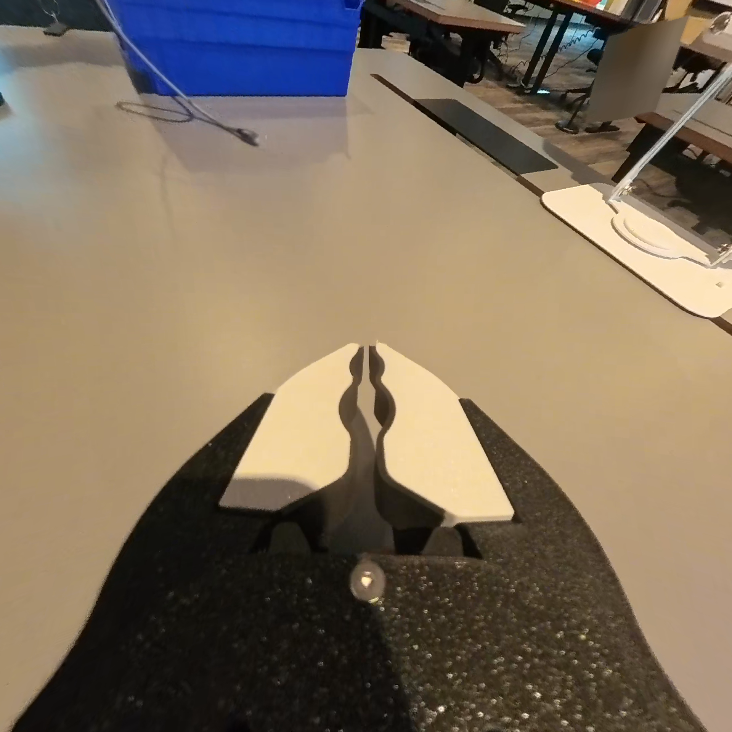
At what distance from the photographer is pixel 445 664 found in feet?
0.13

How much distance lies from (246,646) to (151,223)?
12.03 inches

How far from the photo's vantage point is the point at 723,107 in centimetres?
139.6

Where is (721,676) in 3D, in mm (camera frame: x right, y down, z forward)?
(164, 143, 141)

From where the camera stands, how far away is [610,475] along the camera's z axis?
19.0 centimetres

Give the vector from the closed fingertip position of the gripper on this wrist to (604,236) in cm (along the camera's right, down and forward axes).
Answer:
(27.3, -13.7, 20.9)

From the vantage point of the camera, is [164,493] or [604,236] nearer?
[164,493]

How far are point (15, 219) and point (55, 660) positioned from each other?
29.0 centimetres

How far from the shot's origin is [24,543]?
129 millimetres

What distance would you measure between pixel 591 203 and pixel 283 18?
44.8 cm

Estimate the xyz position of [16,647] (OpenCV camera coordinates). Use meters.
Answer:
(-0.128, 0.103, 0.113)

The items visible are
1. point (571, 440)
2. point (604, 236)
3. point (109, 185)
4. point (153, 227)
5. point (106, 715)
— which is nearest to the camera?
point (106, 715)

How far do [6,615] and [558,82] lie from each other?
6.17 metres

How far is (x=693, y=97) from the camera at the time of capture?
1416mm

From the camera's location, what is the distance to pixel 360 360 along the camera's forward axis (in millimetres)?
125

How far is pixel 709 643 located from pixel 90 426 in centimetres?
32.5

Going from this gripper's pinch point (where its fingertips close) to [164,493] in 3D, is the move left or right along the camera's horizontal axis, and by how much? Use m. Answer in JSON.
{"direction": "left", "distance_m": 0.043}

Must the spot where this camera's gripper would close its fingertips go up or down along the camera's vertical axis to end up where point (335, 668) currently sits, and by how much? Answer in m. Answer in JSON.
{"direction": "down", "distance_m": 0.050}

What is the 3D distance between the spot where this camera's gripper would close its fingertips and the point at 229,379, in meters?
0.10

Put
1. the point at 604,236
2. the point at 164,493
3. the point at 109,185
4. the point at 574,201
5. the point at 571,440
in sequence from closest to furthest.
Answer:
the point at 164,493, the point at 571,440, the point at 109,185, the point at 604,236, the point at 574,201

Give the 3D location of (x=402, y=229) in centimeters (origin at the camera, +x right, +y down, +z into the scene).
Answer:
(3.6, -13.5, 30.5)

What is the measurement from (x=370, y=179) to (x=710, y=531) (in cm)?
40.4

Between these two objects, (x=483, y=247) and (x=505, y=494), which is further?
(x=483, y=247)

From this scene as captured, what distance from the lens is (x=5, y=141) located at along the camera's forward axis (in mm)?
282

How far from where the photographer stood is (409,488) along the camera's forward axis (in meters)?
0.07

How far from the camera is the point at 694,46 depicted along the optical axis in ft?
1.03

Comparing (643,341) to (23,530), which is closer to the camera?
(23,530)
